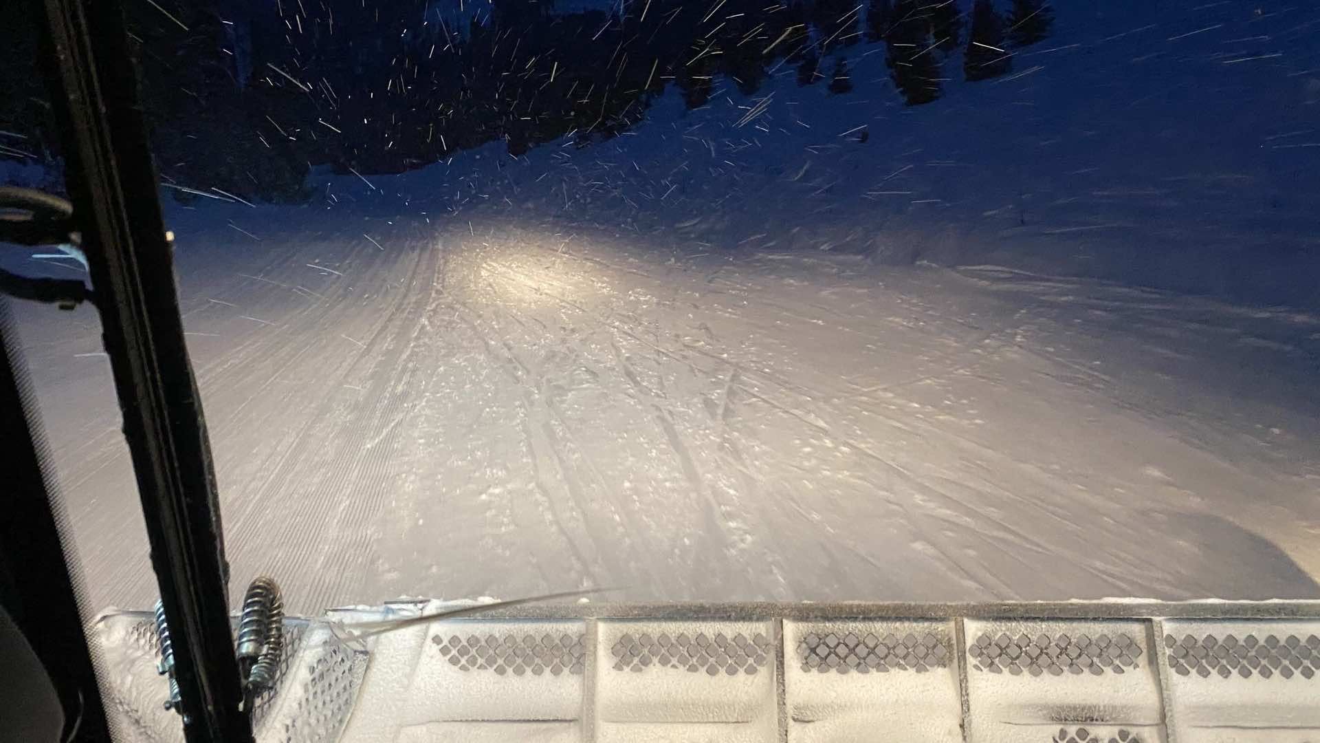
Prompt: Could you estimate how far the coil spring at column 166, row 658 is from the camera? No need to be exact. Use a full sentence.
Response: Looking through the camera, the coil spring at column 166, row 658 is about 192 centimeters away.

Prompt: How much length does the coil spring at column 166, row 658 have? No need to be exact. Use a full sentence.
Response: The longest measurement of the coil spring at column 166, row 658 is around 25 centimeters.

